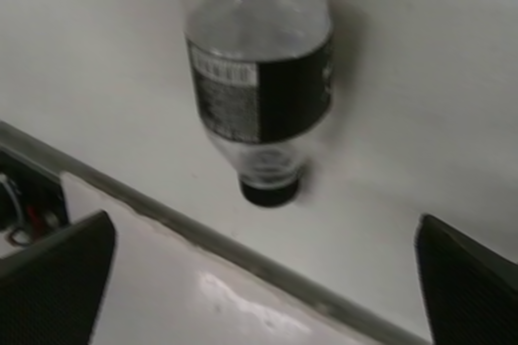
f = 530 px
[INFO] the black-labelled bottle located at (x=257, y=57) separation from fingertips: 2.8 inches
